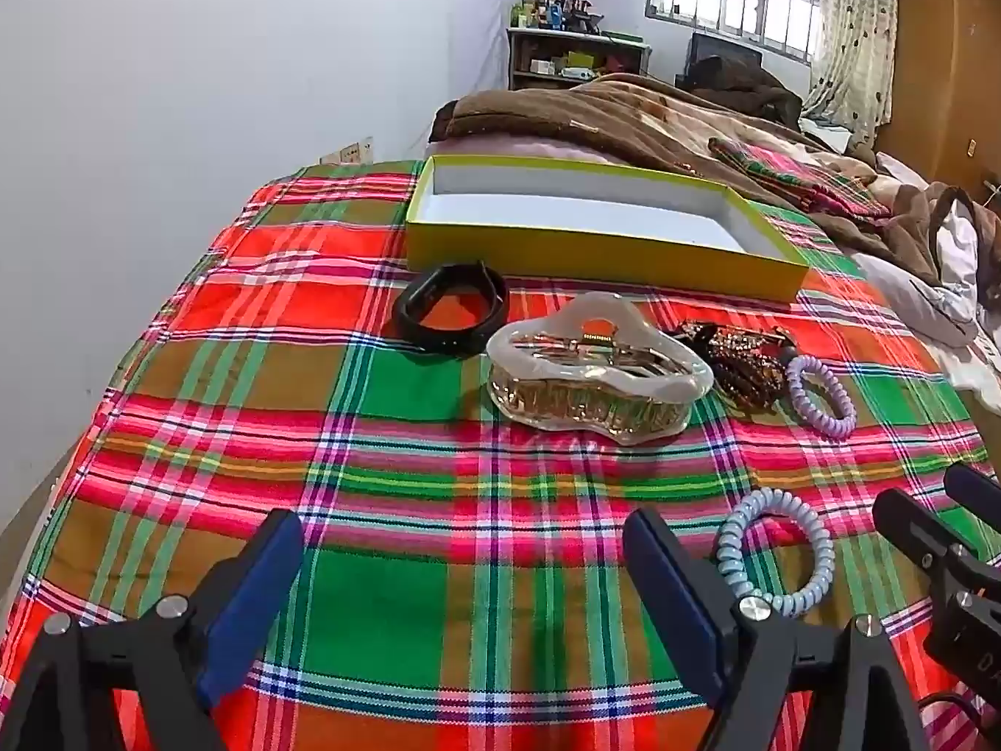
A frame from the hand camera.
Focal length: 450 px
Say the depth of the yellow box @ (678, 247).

24.3 cm.

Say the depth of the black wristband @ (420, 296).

23.3 cm.

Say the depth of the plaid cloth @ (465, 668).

11.6 cm.

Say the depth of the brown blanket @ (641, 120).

68.5 cm.

